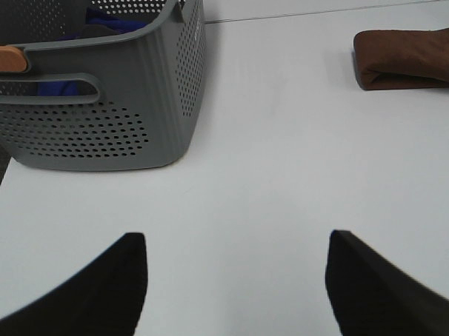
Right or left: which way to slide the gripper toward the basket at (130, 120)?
Left
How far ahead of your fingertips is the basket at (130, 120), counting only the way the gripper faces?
11 inches
